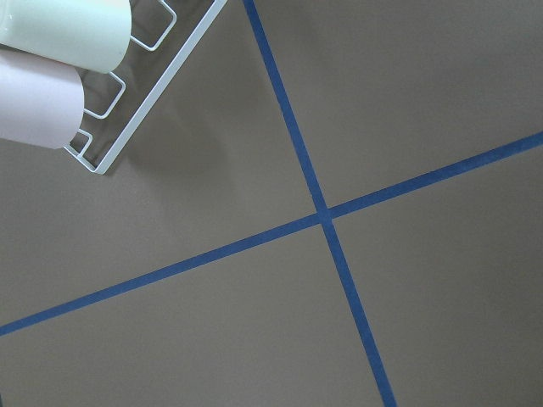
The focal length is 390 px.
Question: How far is point x=481, y=284 from me, looking through this camera?
Answer: 0.312m.

Question: Give the depth of point x=524, y=260 relative to the camera.
Answer: 0.305m.

Question: Point x=63, y=337 and point x=532, y=357: which of them is farther from the lens?
Answer: Point x=63, y=337.

Question: Work out how far point x=495, y=392 is from the camera's viewpoint.
Answer: 0.304m.

Question: What is the direct line distance between point x=495, y=392 and point x=524, y=260?
Answer: 0.105m.

